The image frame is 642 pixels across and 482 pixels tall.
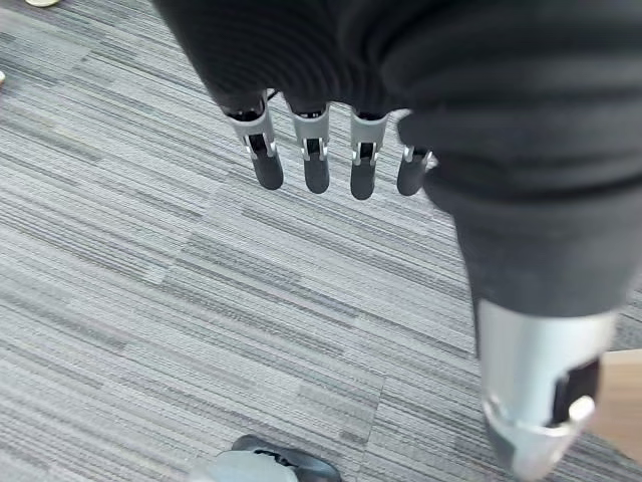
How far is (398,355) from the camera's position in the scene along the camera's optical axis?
0.53 m

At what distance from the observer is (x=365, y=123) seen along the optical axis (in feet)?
0.47

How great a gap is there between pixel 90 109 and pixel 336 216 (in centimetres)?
53.3

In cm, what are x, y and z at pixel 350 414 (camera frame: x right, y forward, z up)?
(3.5, 49.1, -24.2)

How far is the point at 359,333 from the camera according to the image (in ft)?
1.75

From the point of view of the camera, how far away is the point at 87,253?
532 mm

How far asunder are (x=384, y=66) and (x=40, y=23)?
1.03 metres

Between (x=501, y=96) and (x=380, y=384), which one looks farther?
(x=380, y=384)

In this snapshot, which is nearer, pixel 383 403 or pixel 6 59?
pixel 383 403

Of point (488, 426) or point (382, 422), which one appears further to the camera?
point (382, 422)

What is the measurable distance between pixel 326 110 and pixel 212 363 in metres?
0.46

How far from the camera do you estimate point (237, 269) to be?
549 mm

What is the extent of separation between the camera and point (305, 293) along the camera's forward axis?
547 mm

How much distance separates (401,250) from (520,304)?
54.5 centimetres

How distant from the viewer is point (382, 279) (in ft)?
1.87

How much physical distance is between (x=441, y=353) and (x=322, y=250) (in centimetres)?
27.3

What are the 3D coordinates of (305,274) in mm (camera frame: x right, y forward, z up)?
(-40, 559, -28)

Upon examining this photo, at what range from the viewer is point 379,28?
0.06 meters

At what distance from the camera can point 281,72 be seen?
0.07m

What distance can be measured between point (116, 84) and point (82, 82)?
68 millimetres

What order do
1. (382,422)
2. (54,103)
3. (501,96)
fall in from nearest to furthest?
(501,96), (382,422), (54,103)

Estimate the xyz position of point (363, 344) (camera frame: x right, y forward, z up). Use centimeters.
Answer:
(6.0, 52.8, -14.4)

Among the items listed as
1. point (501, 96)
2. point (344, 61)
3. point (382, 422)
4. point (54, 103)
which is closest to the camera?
point (501, 96)
